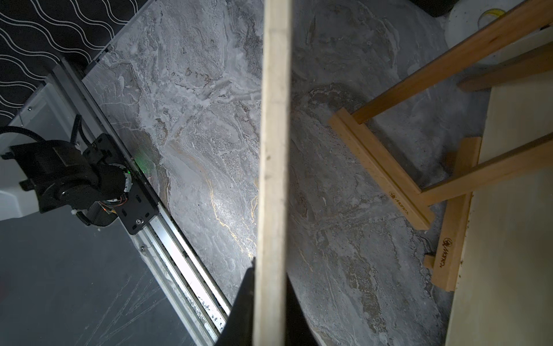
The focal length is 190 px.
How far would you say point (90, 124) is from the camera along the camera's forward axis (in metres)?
0.406

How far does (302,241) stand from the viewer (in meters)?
0.335

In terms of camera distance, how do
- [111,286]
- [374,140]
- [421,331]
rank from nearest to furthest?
[374,140], [421,331], [111,286]

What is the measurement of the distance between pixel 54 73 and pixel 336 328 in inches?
29.22

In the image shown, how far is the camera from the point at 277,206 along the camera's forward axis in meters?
0.062

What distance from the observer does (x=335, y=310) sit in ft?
1.055

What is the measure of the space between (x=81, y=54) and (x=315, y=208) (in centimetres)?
60.1

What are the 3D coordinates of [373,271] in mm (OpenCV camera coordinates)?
(174, 156, 317)

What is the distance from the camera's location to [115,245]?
37.9 centimetres

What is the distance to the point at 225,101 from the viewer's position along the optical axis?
0.367 m

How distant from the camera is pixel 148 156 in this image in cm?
38.3

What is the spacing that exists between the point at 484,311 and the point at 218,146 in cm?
42.3

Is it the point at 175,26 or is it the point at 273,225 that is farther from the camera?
the point at 175,26

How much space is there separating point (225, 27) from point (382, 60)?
0.294 metres

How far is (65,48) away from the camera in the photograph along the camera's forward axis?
1.361 ft

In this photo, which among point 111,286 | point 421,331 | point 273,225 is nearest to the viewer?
point 273,225

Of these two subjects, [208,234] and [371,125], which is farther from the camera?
[208,234]

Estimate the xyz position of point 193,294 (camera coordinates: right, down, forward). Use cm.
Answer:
(-13.5, 21.4, 35.5)

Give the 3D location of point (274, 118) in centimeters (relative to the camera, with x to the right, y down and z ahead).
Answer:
(0.2, -1.6, 6.4)

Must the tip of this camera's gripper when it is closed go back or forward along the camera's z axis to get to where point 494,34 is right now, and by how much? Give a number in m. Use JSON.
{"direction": "forward", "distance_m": 0.048}

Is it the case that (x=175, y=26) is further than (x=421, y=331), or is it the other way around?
(x=175, y=26)

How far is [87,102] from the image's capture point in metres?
0.414

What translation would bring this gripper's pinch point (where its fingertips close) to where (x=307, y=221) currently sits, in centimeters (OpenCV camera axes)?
(6.9, 3.3, 24.0)

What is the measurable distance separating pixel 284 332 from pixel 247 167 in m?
0.302

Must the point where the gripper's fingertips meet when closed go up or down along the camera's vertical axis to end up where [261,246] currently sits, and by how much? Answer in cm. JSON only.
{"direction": "up", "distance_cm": 2.8}

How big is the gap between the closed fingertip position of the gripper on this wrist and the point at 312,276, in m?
0.273

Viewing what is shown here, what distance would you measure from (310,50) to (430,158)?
266mm
